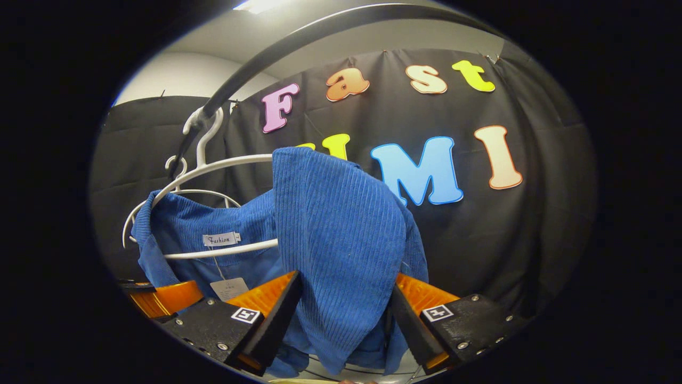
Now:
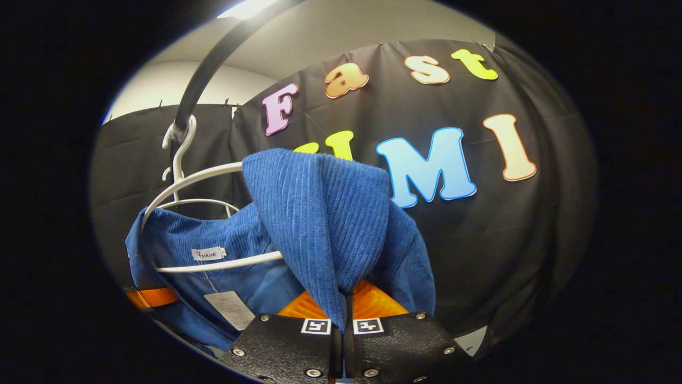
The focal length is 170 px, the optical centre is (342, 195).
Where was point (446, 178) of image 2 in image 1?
[435, 184]
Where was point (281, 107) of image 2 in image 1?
[280, 106]
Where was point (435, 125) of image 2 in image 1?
[428, 133]
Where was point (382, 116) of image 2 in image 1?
[379, 121]
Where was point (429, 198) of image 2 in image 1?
[418, 202]
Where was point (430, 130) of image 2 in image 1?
[423, 138]
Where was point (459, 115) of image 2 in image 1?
[451, 125]
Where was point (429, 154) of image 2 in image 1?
[421, 160]
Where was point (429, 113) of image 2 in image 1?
[424, 121]
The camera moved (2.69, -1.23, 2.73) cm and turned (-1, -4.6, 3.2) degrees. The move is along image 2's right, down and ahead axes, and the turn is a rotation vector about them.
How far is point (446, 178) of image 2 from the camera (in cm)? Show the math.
Same point in image 1: (435, 184)
Lens distortion: too large to triangulate
Estimated depth: about 52.9 cm
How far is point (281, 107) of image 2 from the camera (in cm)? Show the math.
Same point in image 1: (280, 106)
Lens distortion: too large to triangulate
Estimated depth: about 78.0 cm
